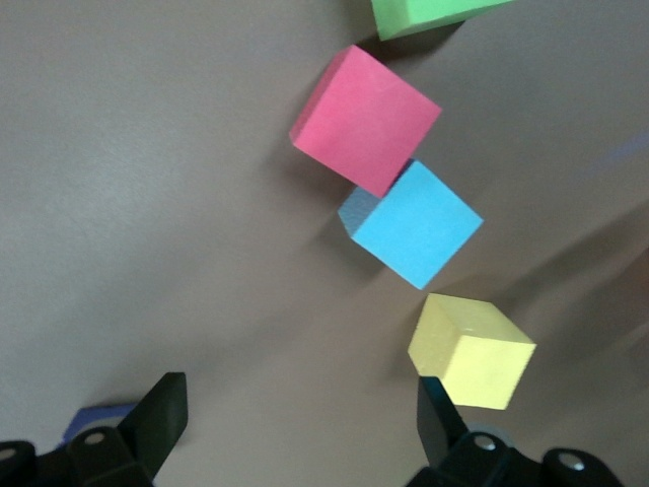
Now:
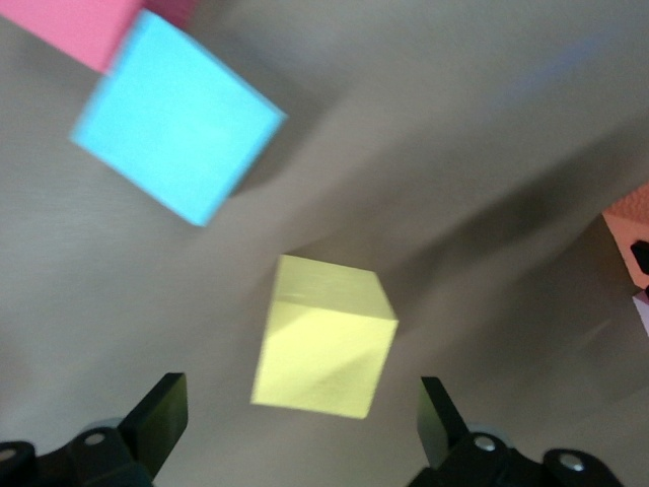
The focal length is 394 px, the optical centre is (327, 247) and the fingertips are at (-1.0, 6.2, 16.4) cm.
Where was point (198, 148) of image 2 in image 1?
[429, 242]
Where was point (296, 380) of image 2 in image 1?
[469, 388]
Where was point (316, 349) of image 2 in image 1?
[482, 366]
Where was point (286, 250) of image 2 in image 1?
[433, 289]
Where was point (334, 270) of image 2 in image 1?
[469, 304]
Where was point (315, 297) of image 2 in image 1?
[479, 330]
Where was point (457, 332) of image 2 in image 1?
[540, 340]
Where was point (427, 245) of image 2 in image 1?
[520, 278]
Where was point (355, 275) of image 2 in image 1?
[483, 307]
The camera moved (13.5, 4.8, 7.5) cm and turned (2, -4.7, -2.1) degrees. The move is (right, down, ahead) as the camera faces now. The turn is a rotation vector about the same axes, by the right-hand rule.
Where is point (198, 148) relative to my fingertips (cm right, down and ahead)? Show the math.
Match in image 1: (429, 242)
Lens distortion: small
Without the rotation = (429, 242) rotated by (-2, 4.7, 2.1) degrees = (464, 260)
Shift in x = 464 − 198 = 266 px
Pixels from centre = 464 − 327 = 137 px
Depth = (focal length × move right − pixels from centre × move ahead) ÷ shift = (394 × 13.5 − 137 × 7.5) ÷ 266 = (5319 − 1027.5) ÷ 266 = 4291.5 ÷ 266 = 16.1 cm
Right of the camera = (x − centre x) × depth ÷ focal length = (198 − 327) × 16.1 ÷ 394 = -5.3 cm
Down from the camera = (y − centre y) × depth ÷ focal length = (148 − 247) × 16.1 ÷ 394 = -4.0 cm
From the fingertips = (right, down, depth) − fingertips = (-5.3, -4.0, 16.1) − (-1.0, 6.2, 16.4) = (-4.3, -10.2, -0.3) cm
Between the fingers? no
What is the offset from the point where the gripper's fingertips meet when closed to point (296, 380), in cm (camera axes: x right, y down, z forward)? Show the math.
Match in image 1: (469, 388)
Lens distortion: small
Without the rotation = (469, 388) rotated by (-2, 4.7, 2.1) degrees = (503, 415)
Shift in x = 503 − 296 = 207 px
Pixels from centre = 503 − 327 = 176 px
Depth = (focal length × move right − pixels from centre × move ahead) ÷ shift = (394 × 13.5 − 176 × 7.5) ÷ 207 = (5319 − 1320) ÷ 207 = 3999 ÷ 207 = 19.3 cm
Right of the camera = (x − centre x) × depth ÷ focal length = (296 − 327) × 19.3 ÷ 394 = -1.5 cm
Down from the camera = (y − centre y) × depth ÷ focal length = (380 − 247) × 19.3 ÷ 394 = 6.5 cm
From the fingertips = (right, down, depth) − fingertips = (-1.5, 6.5, 19.3) − (-1.0, 6.2, 16.4) = (-0.5, 0.3, 2.9) cm
Between the fingers? no
